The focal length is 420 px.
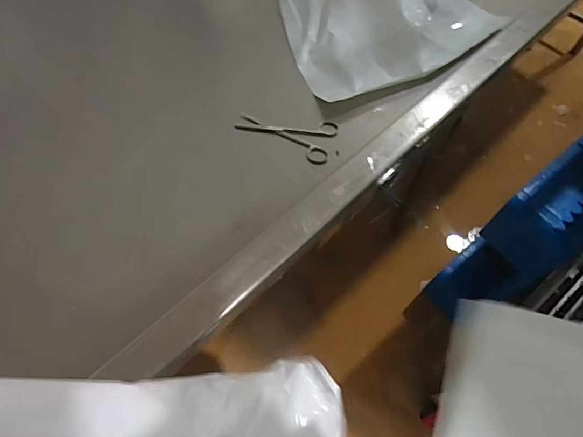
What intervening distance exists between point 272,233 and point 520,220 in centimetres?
66.1

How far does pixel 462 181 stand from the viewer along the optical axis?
163.2 cm

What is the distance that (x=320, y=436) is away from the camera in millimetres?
420

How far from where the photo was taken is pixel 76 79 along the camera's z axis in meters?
1.223

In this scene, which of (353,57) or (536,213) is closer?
(353,57)

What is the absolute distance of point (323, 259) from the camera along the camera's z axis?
1.388 meters

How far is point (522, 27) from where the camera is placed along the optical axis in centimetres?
61.6

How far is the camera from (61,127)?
1.228 metres

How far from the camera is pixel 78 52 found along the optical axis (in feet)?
3.956

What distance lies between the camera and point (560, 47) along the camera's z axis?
6.540ft

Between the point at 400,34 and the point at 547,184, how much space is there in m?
0.531

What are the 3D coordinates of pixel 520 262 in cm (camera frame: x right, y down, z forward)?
(48.9, 9.4, 89.6)

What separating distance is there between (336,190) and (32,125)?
1107 mm

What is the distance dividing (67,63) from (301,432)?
1221 millimetres

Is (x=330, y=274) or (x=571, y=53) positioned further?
(x=571, y=53)

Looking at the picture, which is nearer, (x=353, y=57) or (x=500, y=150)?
(x=353, y=57)

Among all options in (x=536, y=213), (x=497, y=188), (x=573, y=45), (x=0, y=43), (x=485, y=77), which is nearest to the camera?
(x=485, y=77)

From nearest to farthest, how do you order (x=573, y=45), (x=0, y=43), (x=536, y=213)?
1. (x=536, y=213)
2. (x=0, y=43)
3. (x=573, y=45)

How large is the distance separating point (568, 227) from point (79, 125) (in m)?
1.293

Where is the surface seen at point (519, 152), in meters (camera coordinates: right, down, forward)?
(0.915, -0.267, 1.684)

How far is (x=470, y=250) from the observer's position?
4.221 feet

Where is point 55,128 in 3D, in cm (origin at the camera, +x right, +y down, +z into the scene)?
(-68.8, -26.3, 122.1)

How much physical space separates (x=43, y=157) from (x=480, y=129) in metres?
1.671
